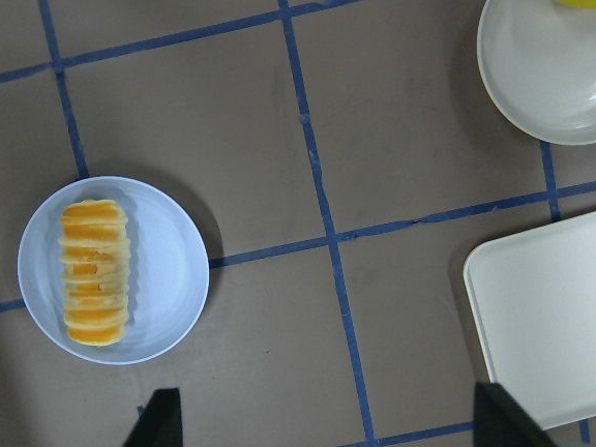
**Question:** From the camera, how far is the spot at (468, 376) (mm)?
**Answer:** 536

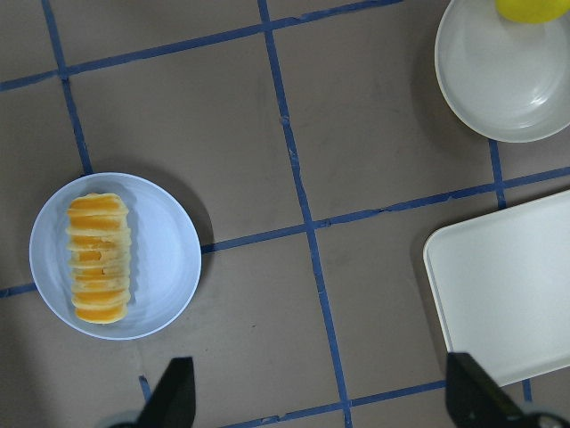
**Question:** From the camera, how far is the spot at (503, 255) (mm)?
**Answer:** 514

